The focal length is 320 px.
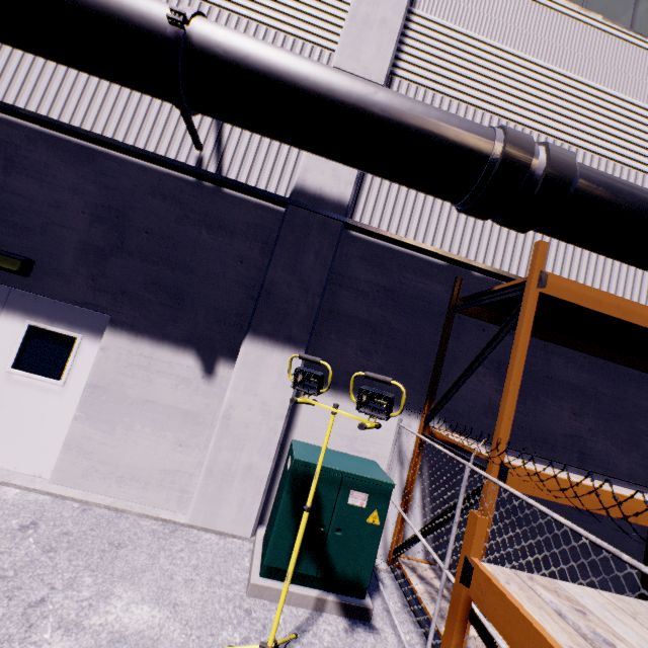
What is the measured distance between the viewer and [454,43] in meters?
6.12

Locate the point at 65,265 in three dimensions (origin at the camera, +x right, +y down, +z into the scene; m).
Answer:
(-3.90, -0.88, 4.88)

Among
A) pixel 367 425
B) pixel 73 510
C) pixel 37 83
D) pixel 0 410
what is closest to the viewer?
pixel 367 425

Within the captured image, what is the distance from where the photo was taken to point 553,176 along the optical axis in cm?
422

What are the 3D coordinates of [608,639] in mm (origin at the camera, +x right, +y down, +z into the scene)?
(928, 1030, 1059)

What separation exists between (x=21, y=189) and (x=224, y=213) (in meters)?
2.98

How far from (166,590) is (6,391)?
370cm

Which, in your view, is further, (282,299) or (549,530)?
(549,530)

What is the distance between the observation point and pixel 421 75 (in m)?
5.96

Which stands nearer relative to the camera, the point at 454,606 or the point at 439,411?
the point at 454,606

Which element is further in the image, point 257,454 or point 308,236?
point 308,236

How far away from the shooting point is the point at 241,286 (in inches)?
204

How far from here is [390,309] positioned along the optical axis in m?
5.48

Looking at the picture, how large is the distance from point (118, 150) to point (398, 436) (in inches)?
248

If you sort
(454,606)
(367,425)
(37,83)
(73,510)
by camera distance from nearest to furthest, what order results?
(454,606) < (367,425) < (73,510) < (37,83)

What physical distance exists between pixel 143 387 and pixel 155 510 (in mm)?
1774

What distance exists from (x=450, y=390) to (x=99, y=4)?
21.3 ft

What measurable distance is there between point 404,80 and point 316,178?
8.79ft

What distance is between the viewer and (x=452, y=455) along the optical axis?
363 centimetres

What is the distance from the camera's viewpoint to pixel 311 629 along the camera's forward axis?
136 inches

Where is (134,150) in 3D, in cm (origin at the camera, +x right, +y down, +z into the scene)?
(-288, -263, 491)

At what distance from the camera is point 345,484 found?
394 cm

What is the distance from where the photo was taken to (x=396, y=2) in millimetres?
5793
